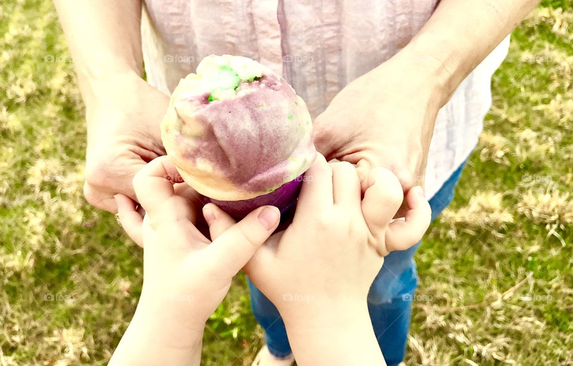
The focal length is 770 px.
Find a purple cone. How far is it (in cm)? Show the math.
Pixel: (271, 199)
Edge pixels: (208, 200), (299, 191)
Apparent size = √((299 − 208)² + (200 − 191)²) = 91 px
True size ≈ 4.5 cm
Depth = focal length × true size ÷ apparent size = 770 × 4.5 ÷ 91 = 38.1 cm
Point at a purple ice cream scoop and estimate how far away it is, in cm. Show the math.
Pixel: (239, 135)
Edge pixels: (197, 68), (290, 206)
Apparent size = √((290 − 197)² + (206 − 68)²) = 166 px
True size ≈ 7.1 cm
Depth = focal length × true size ÷ apparent size = 770 × 7.1 ÷ 166 = 32.9 cm
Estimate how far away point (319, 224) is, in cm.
36.7
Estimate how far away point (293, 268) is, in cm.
37.3
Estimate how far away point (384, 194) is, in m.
0.370
